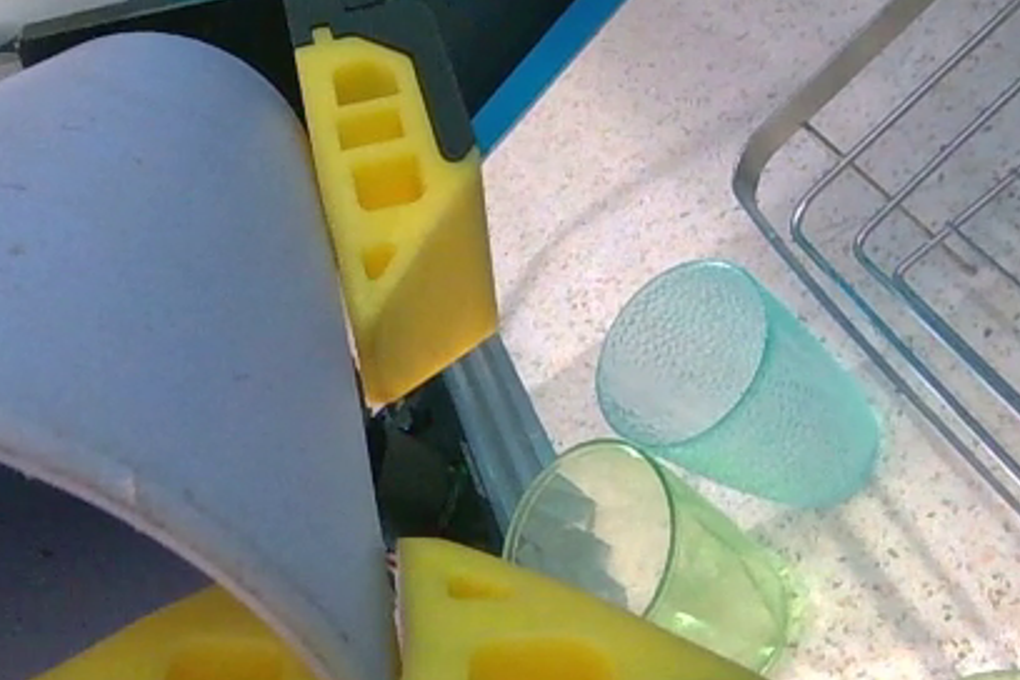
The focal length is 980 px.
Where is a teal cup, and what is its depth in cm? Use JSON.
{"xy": [716, 381], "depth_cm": 34.2}
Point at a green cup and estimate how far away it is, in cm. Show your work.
Location: (606, 523)
Opposite edges: (531, 486), (794, 603)
Size in the image = sqrt((794 - 531)^2 + (603 - 486)^2) = 288 px
Real size ≈ 11.0 cm
Depth = focal length * real size / size in the image = 980 * 11.0 / 288 = 37.4 cm
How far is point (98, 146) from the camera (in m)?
0.10
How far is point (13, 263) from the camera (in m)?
0.07
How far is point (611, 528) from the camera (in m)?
0.36
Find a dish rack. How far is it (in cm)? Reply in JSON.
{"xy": [961, 186], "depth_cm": 41.5}
